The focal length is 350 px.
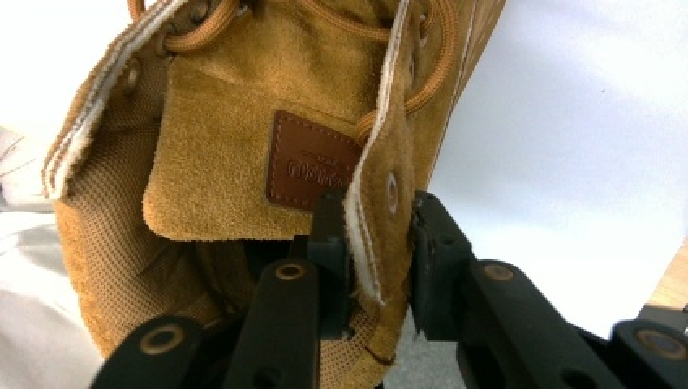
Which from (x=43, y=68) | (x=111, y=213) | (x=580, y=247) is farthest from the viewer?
(x=43, y=68)

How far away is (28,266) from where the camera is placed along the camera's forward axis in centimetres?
29.6

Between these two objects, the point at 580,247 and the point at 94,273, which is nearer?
the point at 94,273

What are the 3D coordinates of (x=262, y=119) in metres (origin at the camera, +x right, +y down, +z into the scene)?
(-0.020, -0.018, 0.085)

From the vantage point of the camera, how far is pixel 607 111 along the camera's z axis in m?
0.186

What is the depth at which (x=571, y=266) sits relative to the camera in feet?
0.695

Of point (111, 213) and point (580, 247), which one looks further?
point (580, 247)

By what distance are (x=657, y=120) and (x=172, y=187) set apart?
0.759 ft

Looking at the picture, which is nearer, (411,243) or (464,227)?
(411,243)

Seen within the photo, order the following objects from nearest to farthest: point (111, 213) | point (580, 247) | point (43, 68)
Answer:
point (111, 213) → point (580, 247) → point (43, 68)

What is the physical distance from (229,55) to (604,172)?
0.205 metres

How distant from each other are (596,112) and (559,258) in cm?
8.6

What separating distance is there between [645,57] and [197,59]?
0.212 metres

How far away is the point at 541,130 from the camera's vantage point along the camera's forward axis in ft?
0.639

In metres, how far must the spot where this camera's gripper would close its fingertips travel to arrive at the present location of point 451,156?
0.114

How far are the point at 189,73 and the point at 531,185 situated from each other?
0.626ft

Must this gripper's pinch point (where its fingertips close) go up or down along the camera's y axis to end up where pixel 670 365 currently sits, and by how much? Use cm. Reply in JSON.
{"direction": "down", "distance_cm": 1.9}

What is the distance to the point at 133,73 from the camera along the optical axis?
74 mm

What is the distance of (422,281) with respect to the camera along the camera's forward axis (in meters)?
0.079

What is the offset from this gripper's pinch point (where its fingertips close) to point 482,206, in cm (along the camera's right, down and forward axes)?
(7.5, 0.1, 10.0)

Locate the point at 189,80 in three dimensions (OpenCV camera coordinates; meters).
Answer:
(-0.036, -0.027, 0.082)

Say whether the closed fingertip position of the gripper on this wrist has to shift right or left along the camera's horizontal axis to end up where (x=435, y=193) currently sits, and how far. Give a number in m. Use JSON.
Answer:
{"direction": "right", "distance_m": 0.048}

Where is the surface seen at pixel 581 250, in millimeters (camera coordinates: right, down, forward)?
(142, 34, 208)

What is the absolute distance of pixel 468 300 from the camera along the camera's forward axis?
0.070 m

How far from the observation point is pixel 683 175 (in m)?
0.188

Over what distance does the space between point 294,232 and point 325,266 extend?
1.6cm

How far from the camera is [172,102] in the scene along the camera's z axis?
7.8 cm
